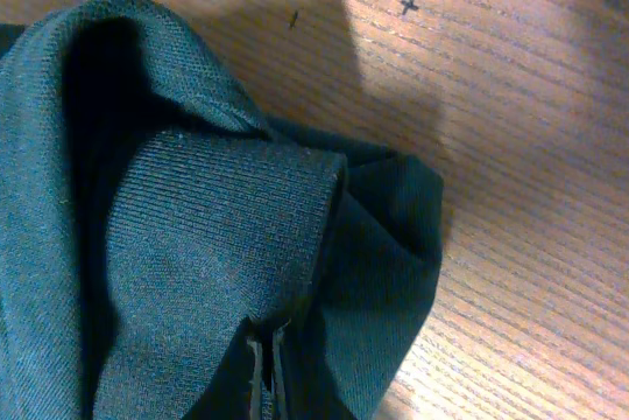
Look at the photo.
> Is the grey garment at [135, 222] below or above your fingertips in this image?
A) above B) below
A)
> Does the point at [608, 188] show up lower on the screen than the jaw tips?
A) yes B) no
B)
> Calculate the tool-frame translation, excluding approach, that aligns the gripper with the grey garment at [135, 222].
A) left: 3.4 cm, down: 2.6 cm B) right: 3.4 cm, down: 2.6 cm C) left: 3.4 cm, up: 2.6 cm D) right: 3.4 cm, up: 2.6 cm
C)
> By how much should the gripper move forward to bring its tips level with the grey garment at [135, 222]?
1.7 cm.
